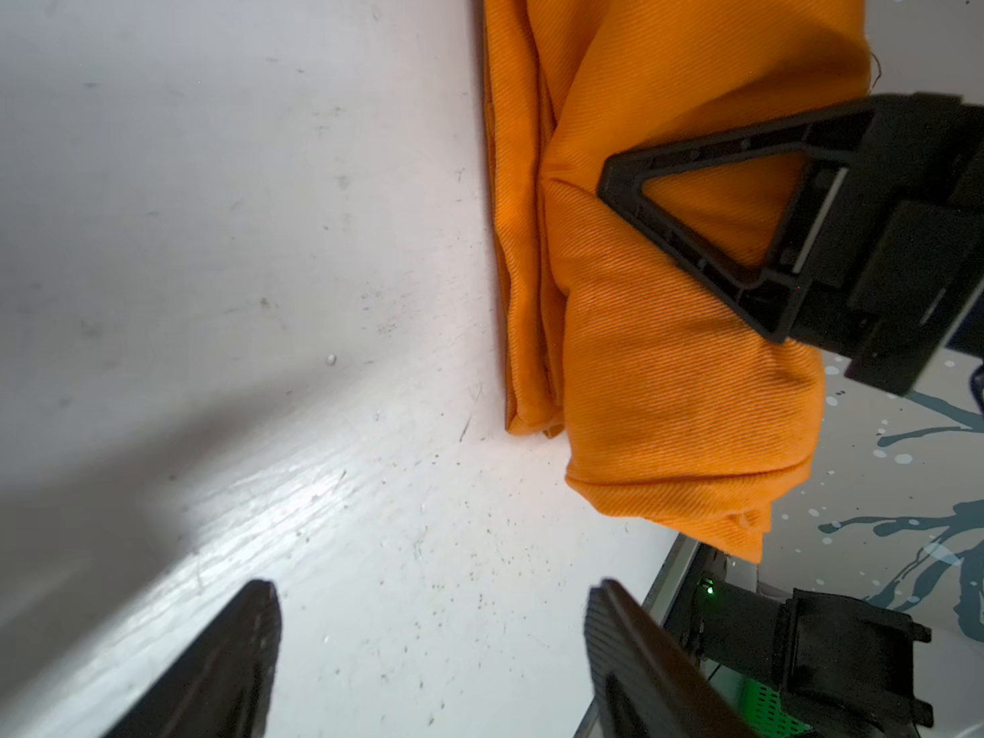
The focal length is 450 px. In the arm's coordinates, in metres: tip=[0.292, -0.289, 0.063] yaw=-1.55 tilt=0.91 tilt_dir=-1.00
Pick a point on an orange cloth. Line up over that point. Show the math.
Orange cloth: pixel (644, 46)
Going straight down, the gripper lands at: (315, 528)
Offset right in the picture ≈ 0.079 m
Offset up in the picture ≈ 0.131 m
Picture right, in the arm's axes = (cos(yaw), sin(yaw)) = (cos(-1.55), sin(-1.55)) = (0.021, -1.000)
Picture up, in the arm's axes = (-sin(yaw), cos(yaw)) = (1.000, 0.021)
Move = offset right * picture right + offset up * picture up = 0.079 * (0.021, -1.000) + 0.131 * (1.000, 0.021) = (0.133, -0.076) m
Target = tip + move = (0.292, -0.289) + (0.133, -0.076) = (0.425, -0.365) m
Distance to move = sqrt(0.133^2 + (-0.076)^2) = 0.153 m
Lined up before the move (within 0.02 m)? 0.153 >= 0.02, so no
